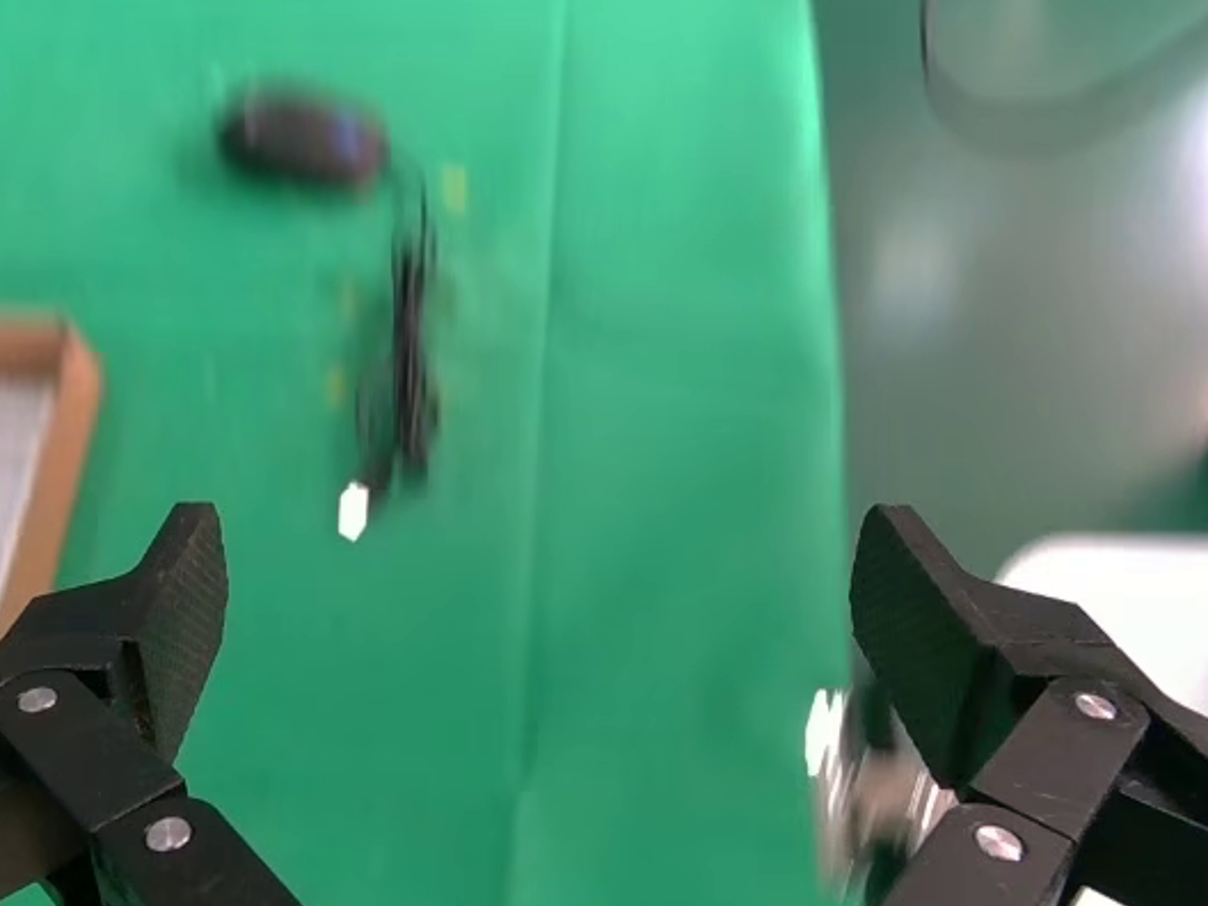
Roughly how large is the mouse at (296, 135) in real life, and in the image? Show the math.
True size ≈ 8.9 cm
Edges: (222, 118), (387, 156)
Size in the image = √((387 − 222)² + (156 − 118)²) = 169 px
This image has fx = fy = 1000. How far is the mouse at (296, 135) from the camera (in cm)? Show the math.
Distance from the camera = focal length × true size / size in the image = 1000 × 8.9 / 169 = 52.7 cm
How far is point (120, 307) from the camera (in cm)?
50.3
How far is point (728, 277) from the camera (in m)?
0.50
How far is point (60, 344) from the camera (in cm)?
47.3
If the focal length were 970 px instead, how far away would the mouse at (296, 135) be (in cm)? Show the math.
Distance from the camera = focal length × true size / size in the image = 970 × 8.9 / 169 = 51.1 cm
